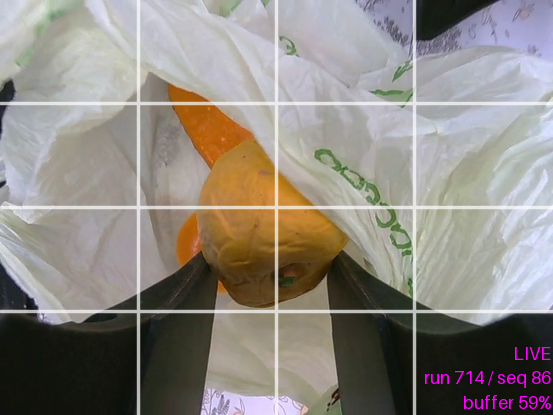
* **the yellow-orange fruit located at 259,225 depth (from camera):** 10.1 cm
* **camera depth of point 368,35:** 27.0 cm
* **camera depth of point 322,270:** 12.0 cm
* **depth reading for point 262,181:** 10.5 cm
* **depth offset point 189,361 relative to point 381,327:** 2.4 cm
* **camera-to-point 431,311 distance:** 7.9 cm
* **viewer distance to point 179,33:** 11.5 cm
